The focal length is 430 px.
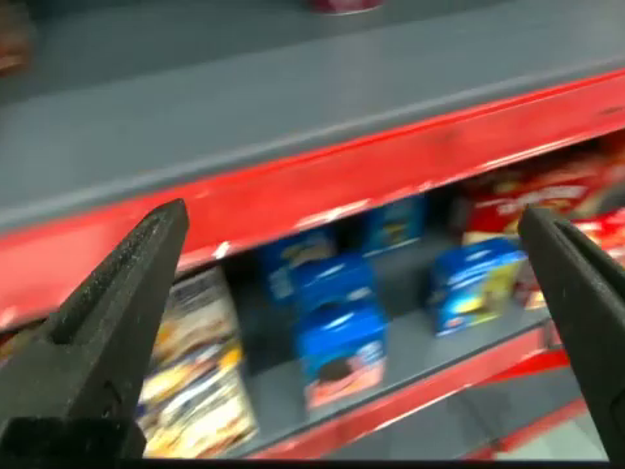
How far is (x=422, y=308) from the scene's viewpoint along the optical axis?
2.144 feet

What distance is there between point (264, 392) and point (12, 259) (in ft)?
1.434

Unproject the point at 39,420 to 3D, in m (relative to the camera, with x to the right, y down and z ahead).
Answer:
(-0.041, 0.028, 0.065)

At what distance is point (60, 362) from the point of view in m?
0.074

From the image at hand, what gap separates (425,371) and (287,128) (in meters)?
0.458

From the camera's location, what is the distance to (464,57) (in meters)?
0.292

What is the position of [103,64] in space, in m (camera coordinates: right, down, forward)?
(-0.150, -0.122, 0.313)

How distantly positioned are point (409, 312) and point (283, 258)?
21.3 centimetres

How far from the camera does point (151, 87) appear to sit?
0.288 m

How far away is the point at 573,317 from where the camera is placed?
0.326ft

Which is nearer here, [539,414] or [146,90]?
[146,90]

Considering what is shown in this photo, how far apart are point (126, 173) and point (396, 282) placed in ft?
1.731

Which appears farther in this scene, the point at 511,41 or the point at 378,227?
the point at 378,227

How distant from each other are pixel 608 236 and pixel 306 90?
0.534m

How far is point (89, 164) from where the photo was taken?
23.3 cm

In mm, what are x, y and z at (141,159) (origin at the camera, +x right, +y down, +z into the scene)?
(-92, -40, 233)

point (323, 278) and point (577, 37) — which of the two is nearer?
point (577, 37)

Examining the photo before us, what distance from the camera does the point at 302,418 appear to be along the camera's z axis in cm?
55.3

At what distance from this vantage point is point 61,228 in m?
0.199

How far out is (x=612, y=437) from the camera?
0.280 ft

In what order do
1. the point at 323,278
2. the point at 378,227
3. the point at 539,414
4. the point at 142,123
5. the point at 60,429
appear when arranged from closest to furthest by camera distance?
the point at 60,429
the point at 142,123
the point at 323,278
the point at 378,227
the point at 539,414

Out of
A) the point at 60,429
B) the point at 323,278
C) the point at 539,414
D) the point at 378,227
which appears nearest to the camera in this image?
the point at 60,429

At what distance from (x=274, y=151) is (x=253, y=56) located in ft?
0.382
